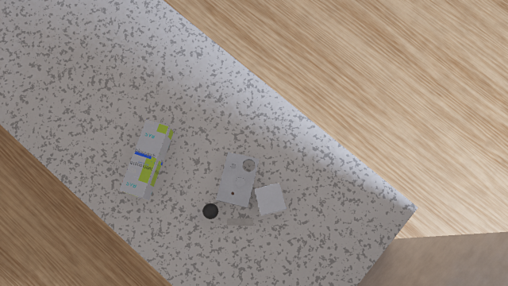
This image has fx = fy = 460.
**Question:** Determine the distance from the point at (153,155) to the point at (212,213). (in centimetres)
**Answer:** 20

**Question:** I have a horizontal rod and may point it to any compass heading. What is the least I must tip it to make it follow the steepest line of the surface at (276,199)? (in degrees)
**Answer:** 0

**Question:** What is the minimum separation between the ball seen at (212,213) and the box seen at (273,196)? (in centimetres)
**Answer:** 10

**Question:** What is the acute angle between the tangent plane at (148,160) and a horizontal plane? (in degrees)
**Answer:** 0

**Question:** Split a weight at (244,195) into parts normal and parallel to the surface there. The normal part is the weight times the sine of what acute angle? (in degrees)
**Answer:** 90

